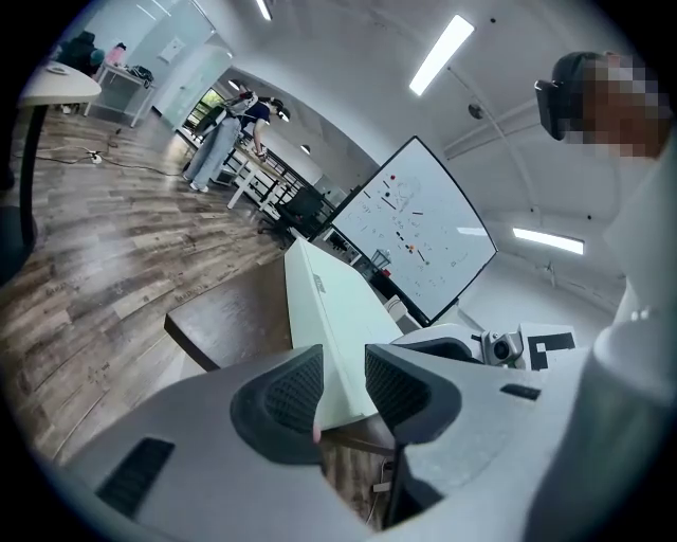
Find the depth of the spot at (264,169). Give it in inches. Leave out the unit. 72.9
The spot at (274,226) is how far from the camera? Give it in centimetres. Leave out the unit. 247.4
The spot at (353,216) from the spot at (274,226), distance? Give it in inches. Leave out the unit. 74.6
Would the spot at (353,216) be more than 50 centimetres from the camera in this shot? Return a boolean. true
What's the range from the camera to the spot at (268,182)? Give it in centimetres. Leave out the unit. 292.6
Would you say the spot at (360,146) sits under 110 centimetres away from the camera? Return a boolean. false
